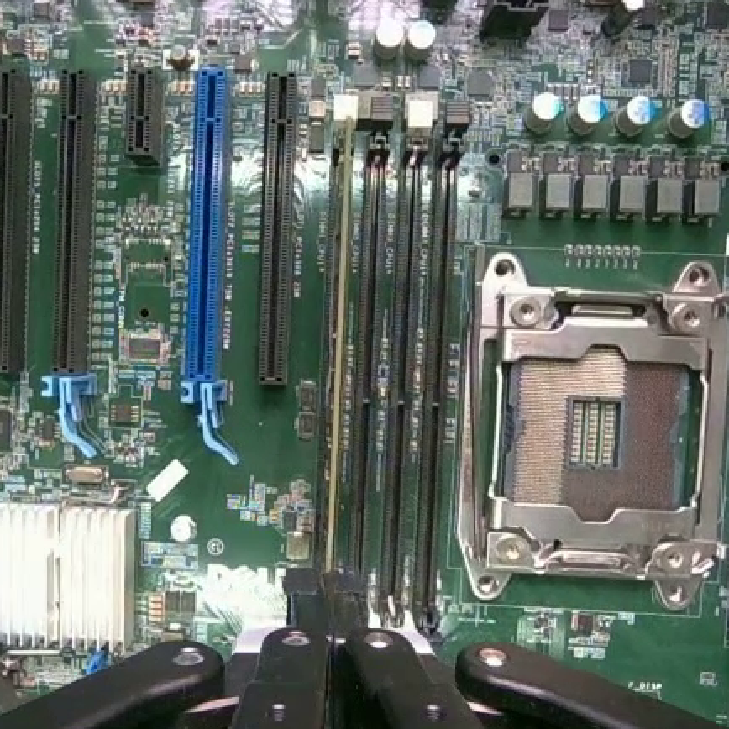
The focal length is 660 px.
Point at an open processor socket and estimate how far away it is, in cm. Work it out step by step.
Pixel: (595, 417)
Edge pixels: (588, 574), (602, 291)
Size in pixels = sqrt((602 - 588)**2 + (574 - 291)**2) = 283 px
True size ~ 8.2 cm
Distance = focal length * true size / size in pixels = 660 * 8.2 / 283 = 19.1 cm
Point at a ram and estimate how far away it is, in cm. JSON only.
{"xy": [340, 356], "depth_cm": 19.2}
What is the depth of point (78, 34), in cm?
19.8
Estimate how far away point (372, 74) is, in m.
0.193
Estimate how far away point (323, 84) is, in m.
0.193
